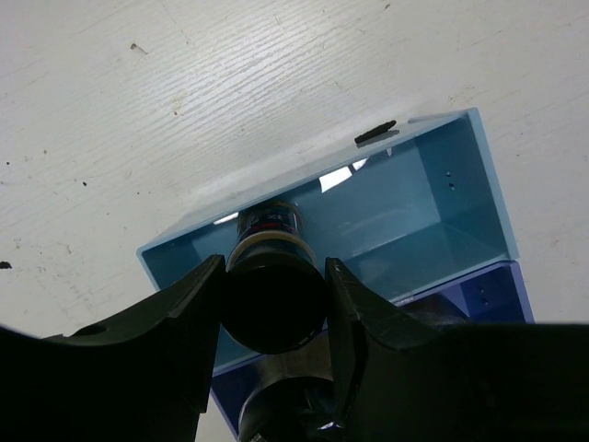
Operator: Estimate the distance between the camera and the black-capped bottle at <273, 295>. Use centimeters. Reply in plain English.
Robot: Somewhere near 12.8 cm.
Operator: Estimate the distance between the camera and pixel <309, 154>. Use centimeters. Reply in plain English.
Robot: Somewhere near 23.1 cm.
Operator: Estimate the distance between the camera and pixel <195, 365>. Use centimeters. Reply in plain English.
Robot: Somewhere near 10.2 cm.
Operator: Estimate the distance between the camera and pixel <364, 197>. Use centimeters. Reply in plain English.
Robot: Somewhere near 23.5 cm.
Operator: Estimate the distance between the camera and pixel <583, 269>. Use centimeters. Reply in plain English.
Robot: Somewhere near 25.1 cm.
Operator: Estimate the distance between the camera and pixel <367, 396>. Use centimeters. Reply in plain English.
Robot: Somewhere near 6.8 cm.
